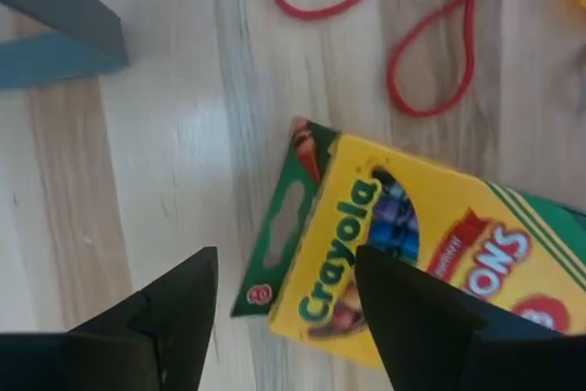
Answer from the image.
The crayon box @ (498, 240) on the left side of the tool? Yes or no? No
